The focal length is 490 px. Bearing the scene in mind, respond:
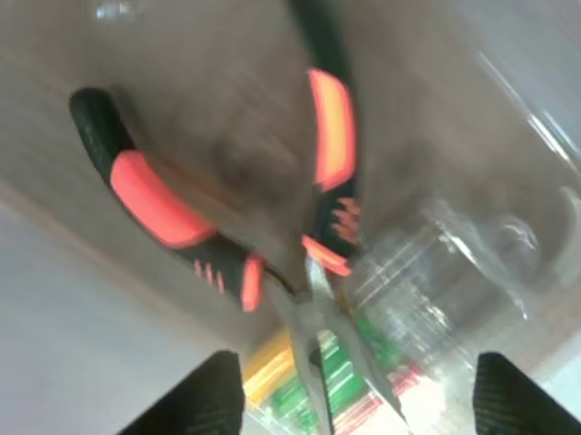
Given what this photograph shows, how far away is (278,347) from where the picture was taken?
0.202 m

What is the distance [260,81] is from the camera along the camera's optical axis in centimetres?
17.9

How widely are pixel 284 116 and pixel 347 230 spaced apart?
0.164 feet

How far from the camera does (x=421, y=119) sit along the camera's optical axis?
180 mm

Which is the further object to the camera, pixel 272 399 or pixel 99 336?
pixel 99 336

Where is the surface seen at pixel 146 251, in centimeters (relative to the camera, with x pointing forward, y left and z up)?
(20.6, 5.7, -1.3)

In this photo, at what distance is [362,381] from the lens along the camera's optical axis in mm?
206

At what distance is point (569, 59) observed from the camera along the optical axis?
0.168 metres

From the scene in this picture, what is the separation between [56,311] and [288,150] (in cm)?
12.0

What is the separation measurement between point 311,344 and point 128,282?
0.263ft

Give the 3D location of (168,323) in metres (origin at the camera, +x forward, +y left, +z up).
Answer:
(0.218, 0.051, -0.045)

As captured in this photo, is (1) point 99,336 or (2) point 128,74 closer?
(2) point 128,74

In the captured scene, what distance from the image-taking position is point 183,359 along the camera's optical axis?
0.224 meters

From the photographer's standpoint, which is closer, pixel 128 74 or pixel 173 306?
pixel 128 74

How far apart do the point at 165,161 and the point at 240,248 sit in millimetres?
47

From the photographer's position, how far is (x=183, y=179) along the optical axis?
0.194 m

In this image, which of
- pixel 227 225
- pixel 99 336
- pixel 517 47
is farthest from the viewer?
pixel 99 336

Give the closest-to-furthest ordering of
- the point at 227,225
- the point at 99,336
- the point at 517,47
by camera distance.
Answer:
1. the point at 517,47
2. the point at 227,225
3. the point at 99,336

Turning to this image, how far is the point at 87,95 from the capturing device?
17.3 cm

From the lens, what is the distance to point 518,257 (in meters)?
0.197

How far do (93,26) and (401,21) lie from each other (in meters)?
0.108

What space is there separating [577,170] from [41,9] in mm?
207

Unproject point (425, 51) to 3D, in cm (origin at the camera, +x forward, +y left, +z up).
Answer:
(17.1, -4.9, 6.1)
